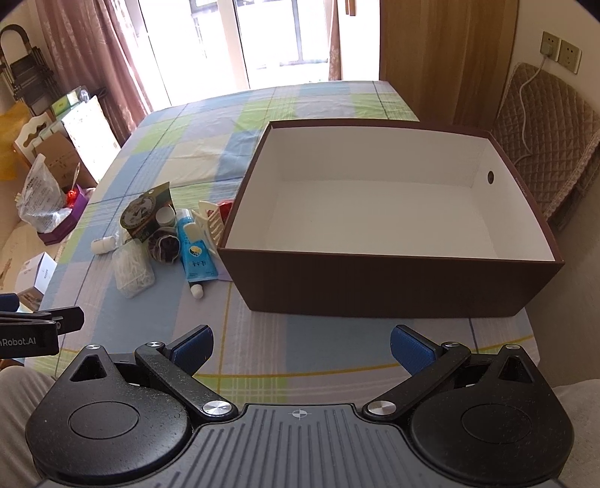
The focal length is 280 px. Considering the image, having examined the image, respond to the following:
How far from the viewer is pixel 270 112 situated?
629 millimetres

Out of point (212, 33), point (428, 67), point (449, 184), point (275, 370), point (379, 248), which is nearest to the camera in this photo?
point (275, 370)

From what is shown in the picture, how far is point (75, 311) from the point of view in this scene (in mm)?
160

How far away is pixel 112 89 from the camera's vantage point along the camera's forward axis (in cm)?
116.9

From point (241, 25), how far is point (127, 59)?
73.5 cm

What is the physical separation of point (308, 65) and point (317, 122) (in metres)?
3.07

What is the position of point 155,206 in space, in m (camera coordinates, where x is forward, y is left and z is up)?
(0.384, 0.219, 0.083)

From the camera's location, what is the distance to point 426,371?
7.1cm

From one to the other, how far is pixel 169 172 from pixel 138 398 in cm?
57.0

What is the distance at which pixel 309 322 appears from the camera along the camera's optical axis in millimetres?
310

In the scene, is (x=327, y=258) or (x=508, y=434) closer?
(x=508, y=434)

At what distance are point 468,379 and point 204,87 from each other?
6.989 ft

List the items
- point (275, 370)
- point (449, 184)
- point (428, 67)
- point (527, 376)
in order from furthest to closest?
point (428, 67) > point (449, 184) > point (275, 370) > point (527, 376)

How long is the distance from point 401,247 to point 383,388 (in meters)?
0.18

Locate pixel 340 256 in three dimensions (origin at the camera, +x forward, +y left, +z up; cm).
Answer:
(21.7, -3.2, 0.3)

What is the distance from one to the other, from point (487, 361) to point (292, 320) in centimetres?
25.2

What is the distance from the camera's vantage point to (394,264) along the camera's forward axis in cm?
21.7

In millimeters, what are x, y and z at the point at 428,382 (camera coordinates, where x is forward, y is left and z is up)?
(66, -35, -33)

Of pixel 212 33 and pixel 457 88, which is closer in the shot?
pixel 457 88

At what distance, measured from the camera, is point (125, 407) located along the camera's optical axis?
0.05 m

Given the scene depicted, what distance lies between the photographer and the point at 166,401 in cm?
5.6

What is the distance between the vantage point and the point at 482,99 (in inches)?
28.23

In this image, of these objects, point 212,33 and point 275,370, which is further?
point 212,33
